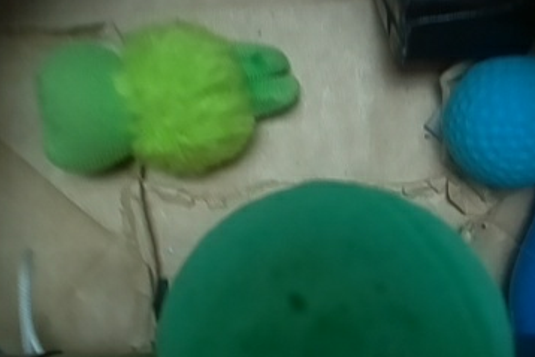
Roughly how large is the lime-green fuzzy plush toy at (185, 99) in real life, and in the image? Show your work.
Actual size ≈ 7.7 cm
Edges: (39, 99), (296, 99)
Size in the image = 296 − 39 = 257 px
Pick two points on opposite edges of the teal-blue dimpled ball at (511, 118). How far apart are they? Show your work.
Actual size ≈ 4.0 cm
Edges: (511, 57), (511, 187)
Size in the image = 187 − 57 = 130 px
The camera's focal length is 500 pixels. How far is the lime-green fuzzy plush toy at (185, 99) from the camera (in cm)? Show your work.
Depth = focal length × actual size ÷ size in the image = 500 × 7.7 ÷ 257 = 15.0 cm
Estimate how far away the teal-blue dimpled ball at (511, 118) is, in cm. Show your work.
Depth = focal length × actual size ÷ size in the image = 500 × 4.0 ÷ 130 = 15.4 cm
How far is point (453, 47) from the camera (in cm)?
14.3
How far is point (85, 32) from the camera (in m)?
0.162
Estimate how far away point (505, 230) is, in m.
0.180
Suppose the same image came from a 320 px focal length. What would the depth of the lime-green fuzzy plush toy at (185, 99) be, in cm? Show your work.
Depth = focal length × actual size ÷ size in the image = 320 × 7.7 ÷ 257 = 9.6 cm
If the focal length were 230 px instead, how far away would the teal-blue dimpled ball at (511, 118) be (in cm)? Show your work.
Depth = focal length × actual size ÷ size in the image = 230 × 4.0 ÷ 130 = 7.1 cm
